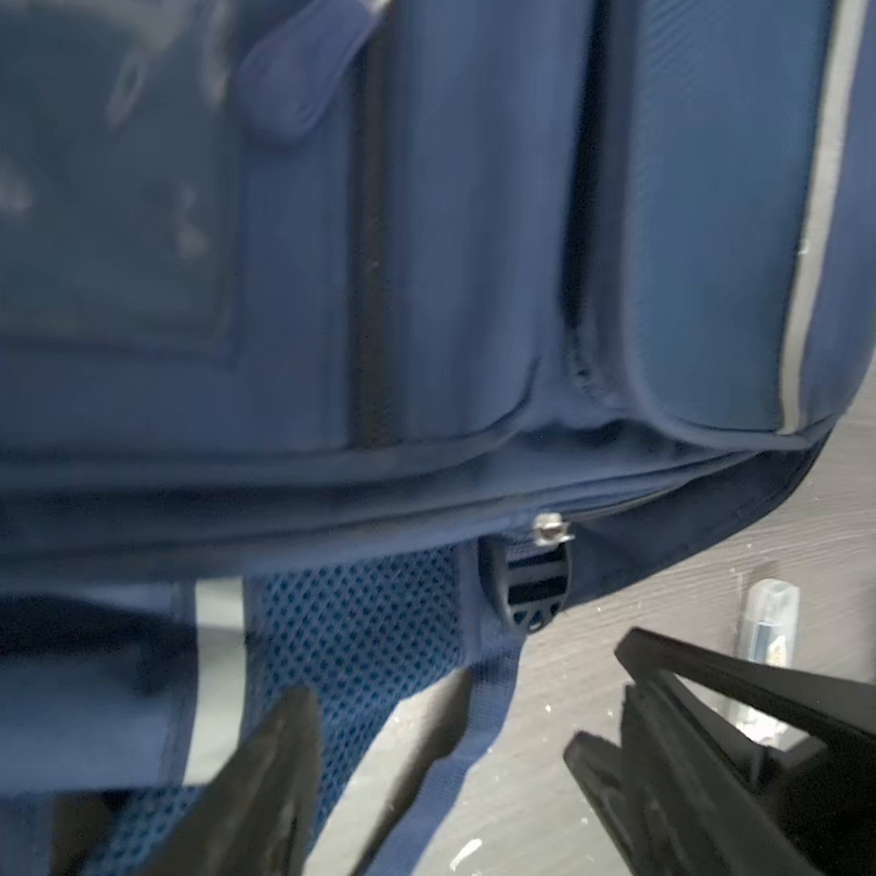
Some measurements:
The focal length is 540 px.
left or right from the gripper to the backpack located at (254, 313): Left
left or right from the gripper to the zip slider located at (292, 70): Left
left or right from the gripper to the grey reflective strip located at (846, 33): Right
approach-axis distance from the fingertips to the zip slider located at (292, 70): 4 centimeters
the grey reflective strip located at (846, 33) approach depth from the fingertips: 15 centimeters
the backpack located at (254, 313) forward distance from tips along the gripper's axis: 3 centimeters
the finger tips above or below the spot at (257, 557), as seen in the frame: Below
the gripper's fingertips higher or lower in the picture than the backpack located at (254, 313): Lower
